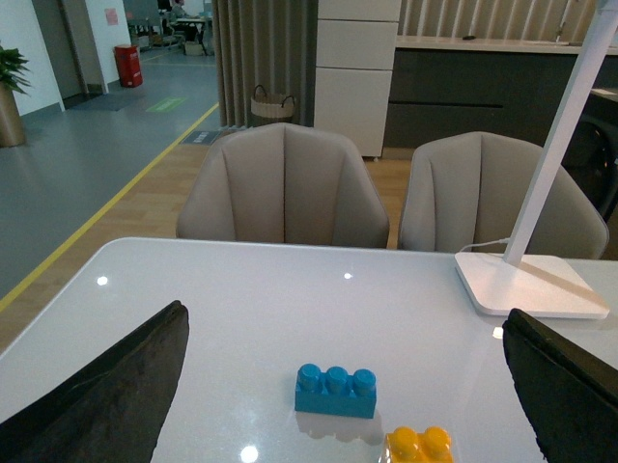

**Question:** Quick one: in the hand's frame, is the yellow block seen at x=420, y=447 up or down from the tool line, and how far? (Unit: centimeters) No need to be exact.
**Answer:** Moving 31 centimetres down aligns it.

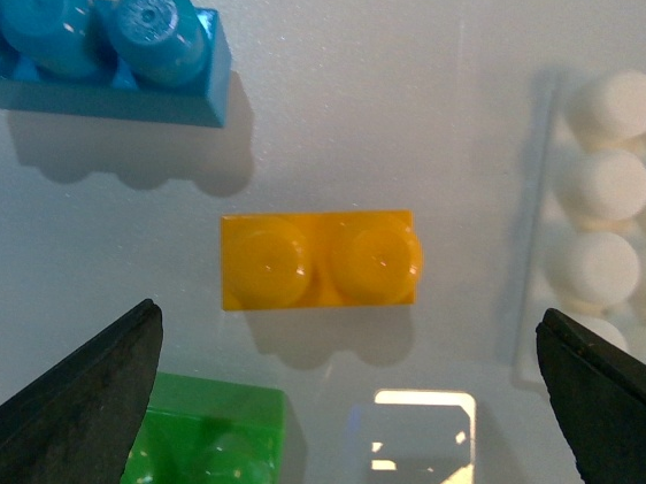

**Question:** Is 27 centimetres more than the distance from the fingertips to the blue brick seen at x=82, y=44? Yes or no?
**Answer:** Yes

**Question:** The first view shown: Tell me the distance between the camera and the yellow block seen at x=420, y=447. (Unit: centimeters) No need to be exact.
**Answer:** 38 centimetres or so.

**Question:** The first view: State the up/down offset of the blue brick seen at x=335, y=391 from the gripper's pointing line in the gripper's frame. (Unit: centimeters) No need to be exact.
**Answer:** 31 centimetres down in the wrist view.

